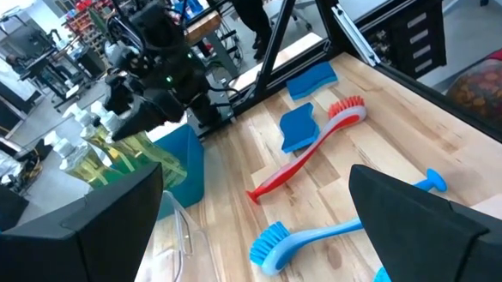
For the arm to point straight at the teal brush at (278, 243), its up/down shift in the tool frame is 21.7 cm down.
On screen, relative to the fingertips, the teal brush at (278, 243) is lower.
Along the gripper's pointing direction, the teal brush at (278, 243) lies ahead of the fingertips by 20.3 cm.
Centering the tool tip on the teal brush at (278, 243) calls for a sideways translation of 4.5 cm to the right.
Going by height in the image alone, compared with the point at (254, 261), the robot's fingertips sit higher.
